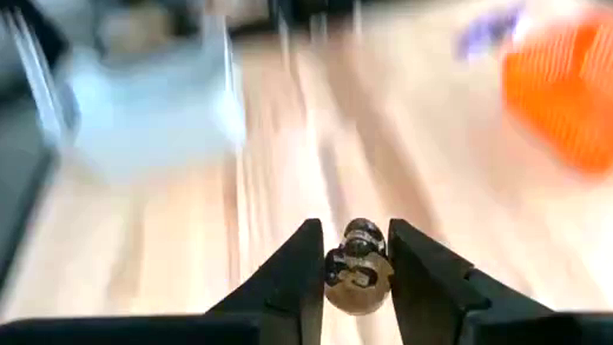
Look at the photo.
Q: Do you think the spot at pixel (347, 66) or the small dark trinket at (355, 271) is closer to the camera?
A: the small dark trinket at (355, 271)
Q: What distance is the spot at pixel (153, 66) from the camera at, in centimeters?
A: ~47.8 cm
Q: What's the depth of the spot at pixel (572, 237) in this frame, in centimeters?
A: ~28.8 cm
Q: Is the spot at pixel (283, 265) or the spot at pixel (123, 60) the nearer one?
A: the spot at pixel (283, 265)
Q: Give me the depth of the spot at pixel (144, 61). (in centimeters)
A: ~50.4 cm
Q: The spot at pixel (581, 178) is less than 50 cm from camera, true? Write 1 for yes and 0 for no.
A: 1
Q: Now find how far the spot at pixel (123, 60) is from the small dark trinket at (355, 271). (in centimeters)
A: ~54.6 cm
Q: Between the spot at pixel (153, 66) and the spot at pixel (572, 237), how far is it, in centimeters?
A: ~47.7 cm
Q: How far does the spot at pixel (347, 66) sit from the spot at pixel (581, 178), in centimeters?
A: ~29.0 cm
